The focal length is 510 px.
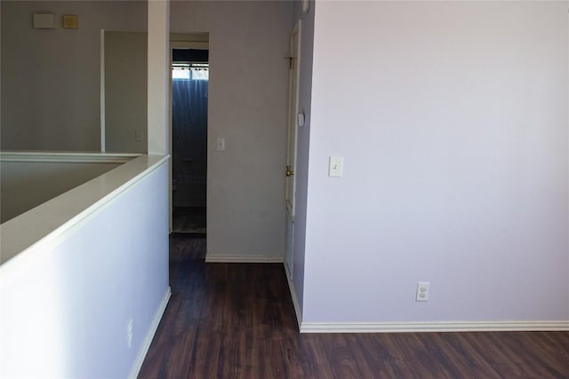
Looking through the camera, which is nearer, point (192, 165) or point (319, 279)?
point (319, 279)

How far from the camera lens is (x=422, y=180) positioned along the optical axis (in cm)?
300

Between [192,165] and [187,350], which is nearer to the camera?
[187,350]

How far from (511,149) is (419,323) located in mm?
1194

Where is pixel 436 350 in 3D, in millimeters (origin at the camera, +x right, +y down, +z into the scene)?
(878, 927, 2938)

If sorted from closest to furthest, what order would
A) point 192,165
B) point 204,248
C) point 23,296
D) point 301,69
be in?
1. point 23,296
2. point 301,69
3. point 204,248
4. point 192,165

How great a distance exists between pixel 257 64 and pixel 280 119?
49 cm

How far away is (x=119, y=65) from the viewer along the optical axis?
486 cm

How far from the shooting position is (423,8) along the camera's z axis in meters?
2.84

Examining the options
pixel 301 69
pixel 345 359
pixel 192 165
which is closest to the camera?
pixel 345 359

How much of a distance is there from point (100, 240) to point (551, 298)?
9.09ft

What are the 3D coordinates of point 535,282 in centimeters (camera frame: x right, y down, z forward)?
(157, 59, 320)

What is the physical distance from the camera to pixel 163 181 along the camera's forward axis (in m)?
3.36

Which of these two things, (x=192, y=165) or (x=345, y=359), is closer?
(x=345, y=359)

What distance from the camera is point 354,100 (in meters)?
2.89

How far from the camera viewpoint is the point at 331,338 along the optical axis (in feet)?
10.0

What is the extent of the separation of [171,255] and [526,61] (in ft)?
10.7

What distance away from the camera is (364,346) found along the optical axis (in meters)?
2.95

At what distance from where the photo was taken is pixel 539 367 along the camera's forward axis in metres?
2.79

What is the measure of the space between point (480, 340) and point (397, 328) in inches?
19.4

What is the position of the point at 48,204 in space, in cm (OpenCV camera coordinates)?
(-77, 5, 167)

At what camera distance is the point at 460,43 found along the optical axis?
2891 millimetres

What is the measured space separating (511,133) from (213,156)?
2336 mm
